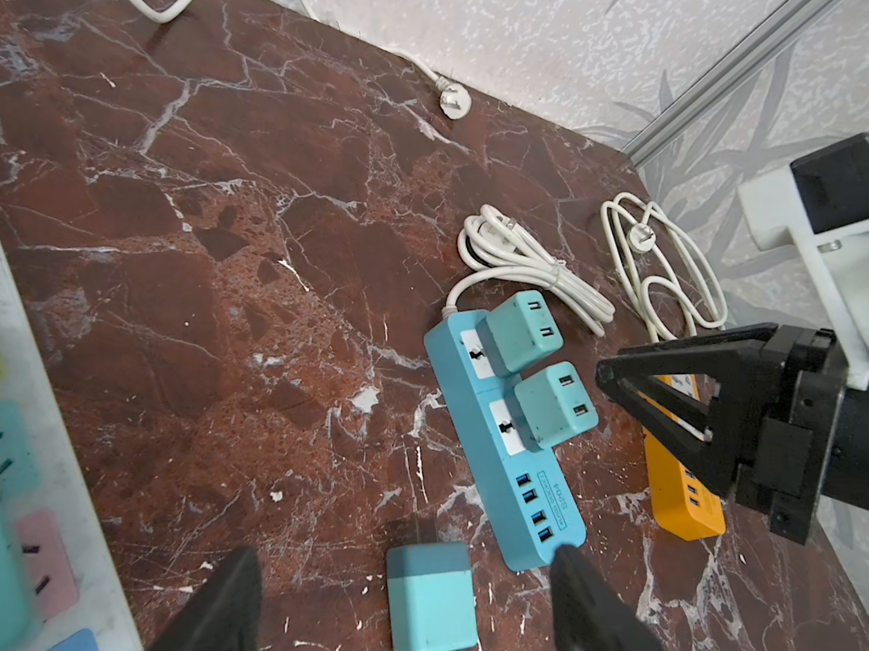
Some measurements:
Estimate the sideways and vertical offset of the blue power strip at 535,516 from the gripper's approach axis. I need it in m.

Right by 0.08 meters, down by 0.15 meters

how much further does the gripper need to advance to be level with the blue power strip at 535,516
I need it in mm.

142 millimeters

